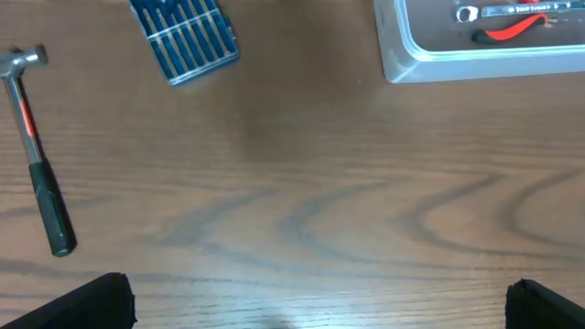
How far is pixel (170, 98) located from pixel (392, 252)? I need it in cm. -> 24.7 cm
Quick one: depth of pixel (71, 8)? I need it in cm. -> Pixel (71, 8) sits about 36.3 cm away.
What's the distance to pixel (558, 53) from the camera position? I need it in cm. -> 27.5 cm from the camera.
How much distance separates the camera from pixel (392, 252)? I need it in cm. -> Approximately 34.8 cm.
Is pixel (124, 112) at less than 28 cm from the camera? True or false? -> false
What's the z-distance of pixel (170, 98) from the camera? I need it in cm. -> Somewhere near 35.7 cm.
Depth of pixel (249, 239) from the viewer? I need it in cm. -> Estimated at 34.6 cm.
